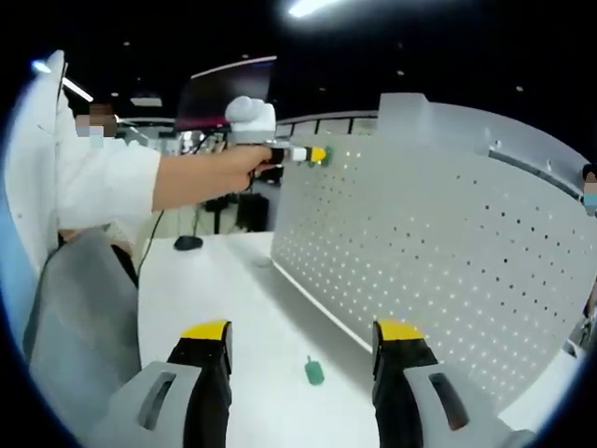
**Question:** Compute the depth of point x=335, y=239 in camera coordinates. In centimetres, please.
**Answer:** The camera is 38.4 centimetres from point x=335, y=239.

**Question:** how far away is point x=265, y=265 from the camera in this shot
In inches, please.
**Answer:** About 22.1 inches.

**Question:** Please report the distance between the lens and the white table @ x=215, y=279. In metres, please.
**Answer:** Maybe 0.442 metres.

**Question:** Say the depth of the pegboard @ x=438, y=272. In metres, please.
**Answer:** It's roughly 0.223 metres from the lens.

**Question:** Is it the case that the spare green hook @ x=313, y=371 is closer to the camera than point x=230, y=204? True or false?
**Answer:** true

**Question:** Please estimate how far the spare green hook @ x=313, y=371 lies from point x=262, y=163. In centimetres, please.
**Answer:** My estimate is 34.4 centimetres.

